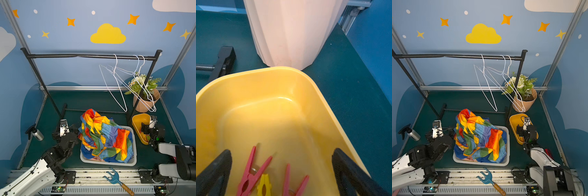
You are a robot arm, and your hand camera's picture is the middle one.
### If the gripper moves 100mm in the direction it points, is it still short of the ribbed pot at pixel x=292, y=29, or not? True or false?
True

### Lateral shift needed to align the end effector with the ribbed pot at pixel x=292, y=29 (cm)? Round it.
2cm right

